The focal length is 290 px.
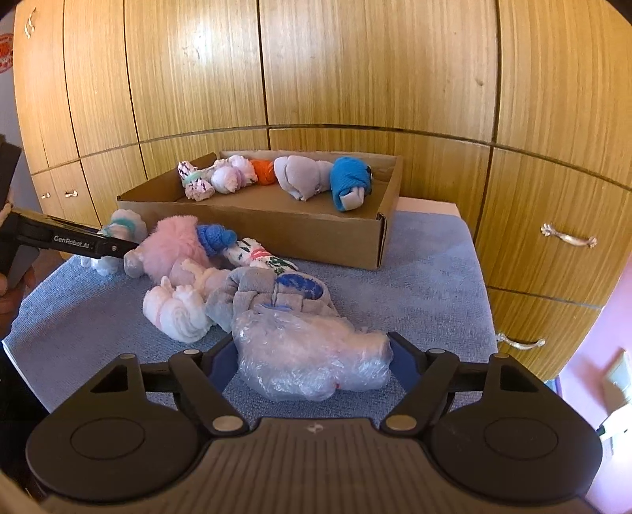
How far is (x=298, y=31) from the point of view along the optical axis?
0.949 ft

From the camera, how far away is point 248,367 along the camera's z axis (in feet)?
0.350

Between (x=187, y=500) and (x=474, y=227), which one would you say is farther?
(x=474, y=227)

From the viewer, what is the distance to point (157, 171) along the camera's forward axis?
506 mm

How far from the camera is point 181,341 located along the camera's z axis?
0.161 meters

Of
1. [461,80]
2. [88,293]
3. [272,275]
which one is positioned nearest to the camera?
[272,275]

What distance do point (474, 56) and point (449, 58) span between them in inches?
1.24

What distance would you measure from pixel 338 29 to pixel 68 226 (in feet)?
1.182

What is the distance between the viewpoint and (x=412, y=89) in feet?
0.965

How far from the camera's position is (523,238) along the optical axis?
343mm

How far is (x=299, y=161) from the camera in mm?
319

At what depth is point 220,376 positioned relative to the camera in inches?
3.74

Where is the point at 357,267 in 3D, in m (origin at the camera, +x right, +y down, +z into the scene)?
(0.033, -0.001, 0.221)

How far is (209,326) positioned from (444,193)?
33.2 centimetres

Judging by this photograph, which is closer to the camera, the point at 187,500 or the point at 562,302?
the point at 187,500

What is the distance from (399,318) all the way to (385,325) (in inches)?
0.46

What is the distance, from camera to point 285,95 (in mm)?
351

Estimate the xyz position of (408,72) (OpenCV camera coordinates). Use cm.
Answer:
(11.4, -23.4, 28.2)

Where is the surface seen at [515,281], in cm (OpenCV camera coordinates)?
(31.7, 1.9, 38.4)

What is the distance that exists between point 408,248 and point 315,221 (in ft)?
0.290

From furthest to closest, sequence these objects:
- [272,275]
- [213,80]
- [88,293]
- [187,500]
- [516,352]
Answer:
[516,352]
[213,80]
[88,293]
[272,275]
[187,500]

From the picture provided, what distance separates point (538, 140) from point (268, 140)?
14.74 inches
